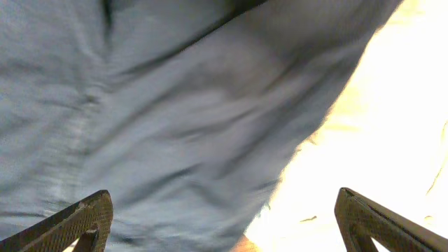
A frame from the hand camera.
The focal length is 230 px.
fingertip distance (the cloth @ (166,94)) ... 7.7 inches.
